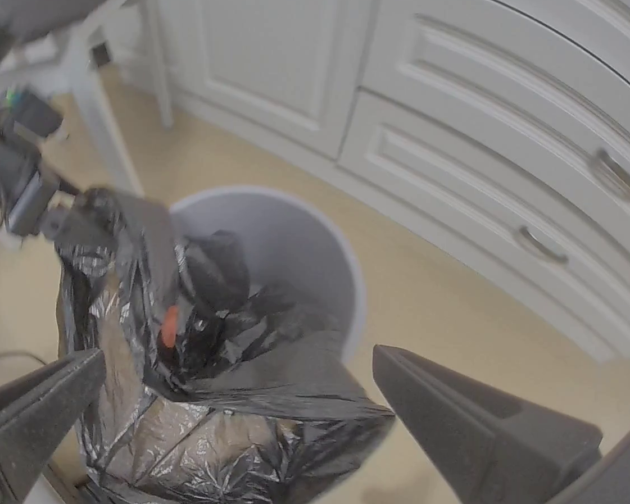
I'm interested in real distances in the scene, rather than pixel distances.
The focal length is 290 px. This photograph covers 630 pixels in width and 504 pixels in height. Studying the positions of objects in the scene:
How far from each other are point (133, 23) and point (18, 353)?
81.8cm

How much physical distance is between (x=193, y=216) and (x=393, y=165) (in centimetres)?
37.0

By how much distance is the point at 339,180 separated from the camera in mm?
624

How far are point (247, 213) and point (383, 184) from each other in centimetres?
32.3

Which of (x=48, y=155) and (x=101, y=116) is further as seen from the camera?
(x=48, y=155)

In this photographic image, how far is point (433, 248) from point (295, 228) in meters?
0.40

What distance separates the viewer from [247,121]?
0.62 metres

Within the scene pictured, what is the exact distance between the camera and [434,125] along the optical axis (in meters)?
0.42

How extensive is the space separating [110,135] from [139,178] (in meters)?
0.35

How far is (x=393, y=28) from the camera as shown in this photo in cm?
32.7

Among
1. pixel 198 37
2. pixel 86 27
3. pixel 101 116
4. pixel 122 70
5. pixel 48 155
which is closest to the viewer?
pixel 86 27

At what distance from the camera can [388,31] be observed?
33.2 centimetres

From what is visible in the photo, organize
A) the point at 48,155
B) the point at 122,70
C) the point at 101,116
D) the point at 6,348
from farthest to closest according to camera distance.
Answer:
the point at 122,70, the point at 48,155, the point at 6,348, the point at 101,116

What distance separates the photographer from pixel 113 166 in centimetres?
31.2

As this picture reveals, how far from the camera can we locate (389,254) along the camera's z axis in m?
0.60

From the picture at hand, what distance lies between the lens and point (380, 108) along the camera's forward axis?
0.44 meters

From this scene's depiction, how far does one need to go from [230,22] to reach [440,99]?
39.0 centimetres

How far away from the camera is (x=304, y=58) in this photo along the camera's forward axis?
1.402 feet

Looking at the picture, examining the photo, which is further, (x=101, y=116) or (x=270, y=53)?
(x=270, y=53)

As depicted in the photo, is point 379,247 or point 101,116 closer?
point 101,116

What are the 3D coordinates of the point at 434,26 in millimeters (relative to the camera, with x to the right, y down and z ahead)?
(168, -269, 302)

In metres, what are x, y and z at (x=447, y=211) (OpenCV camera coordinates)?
(0.243, -0.067, 0.528)

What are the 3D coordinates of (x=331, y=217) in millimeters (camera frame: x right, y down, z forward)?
(36, -71, 611)
